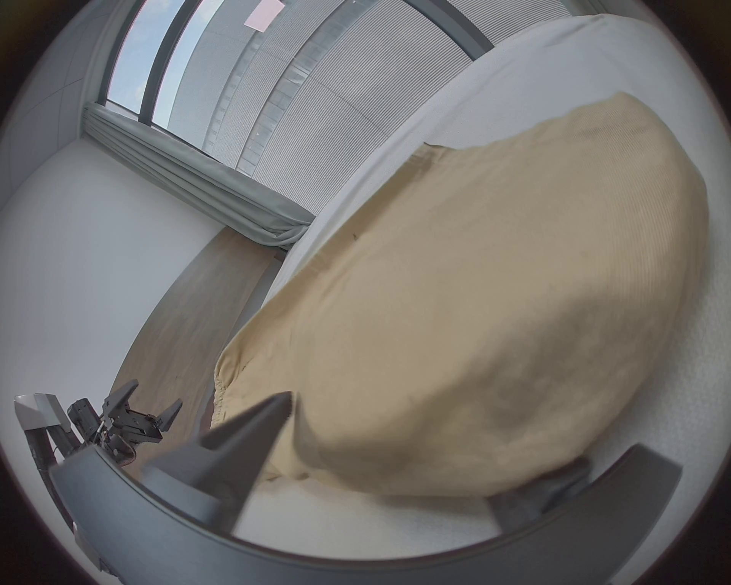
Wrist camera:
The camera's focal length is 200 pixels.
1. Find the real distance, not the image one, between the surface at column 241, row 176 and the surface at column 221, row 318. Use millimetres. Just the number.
813
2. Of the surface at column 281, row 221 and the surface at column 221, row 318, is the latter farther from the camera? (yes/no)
no
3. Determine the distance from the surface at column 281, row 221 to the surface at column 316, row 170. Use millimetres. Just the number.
368
